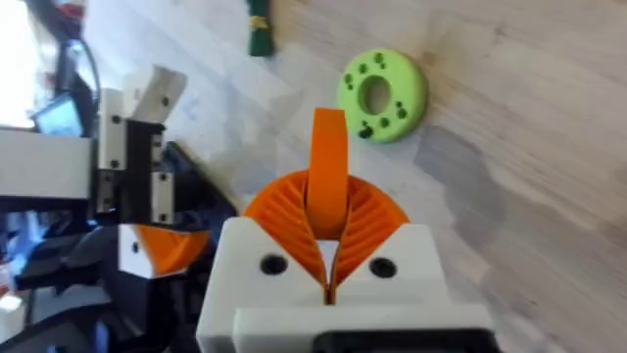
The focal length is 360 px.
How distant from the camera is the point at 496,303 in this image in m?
0.30

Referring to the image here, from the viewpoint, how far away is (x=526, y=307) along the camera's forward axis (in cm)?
28.5

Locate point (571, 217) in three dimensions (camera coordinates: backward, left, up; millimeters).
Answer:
(-265, -188, -34)

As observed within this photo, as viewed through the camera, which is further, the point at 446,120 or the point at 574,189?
the point at 446,120

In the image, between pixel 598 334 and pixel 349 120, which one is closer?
pixel 598 334

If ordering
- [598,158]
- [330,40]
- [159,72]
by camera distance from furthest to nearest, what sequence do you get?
[330,40] → [159,72] → [598,158]

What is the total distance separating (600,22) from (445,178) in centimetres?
15.7

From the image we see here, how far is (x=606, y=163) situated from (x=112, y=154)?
1.296 ft

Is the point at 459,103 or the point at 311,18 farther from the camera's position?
the point at 311,18

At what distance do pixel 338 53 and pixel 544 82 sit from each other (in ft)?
0.65

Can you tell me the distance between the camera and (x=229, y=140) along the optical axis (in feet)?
1.67

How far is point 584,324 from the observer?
0.858 ft

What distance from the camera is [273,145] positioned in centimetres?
45.4

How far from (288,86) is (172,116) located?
265 mm

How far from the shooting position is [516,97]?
28.5 cm

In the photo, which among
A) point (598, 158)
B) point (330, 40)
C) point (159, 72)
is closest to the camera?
point (598, 158)

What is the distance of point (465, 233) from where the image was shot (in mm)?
313

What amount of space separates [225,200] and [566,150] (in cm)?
40.8

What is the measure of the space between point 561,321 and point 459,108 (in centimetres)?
18.4

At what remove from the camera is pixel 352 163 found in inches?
15.06

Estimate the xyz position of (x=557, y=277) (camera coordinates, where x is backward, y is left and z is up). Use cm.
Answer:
(-27.1, -18.2, -8.0)

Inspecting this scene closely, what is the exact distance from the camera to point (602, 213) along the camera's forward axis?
0.25 metres

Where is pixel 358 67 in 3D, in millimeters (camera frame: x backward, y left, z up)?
(-353, -40, 103)
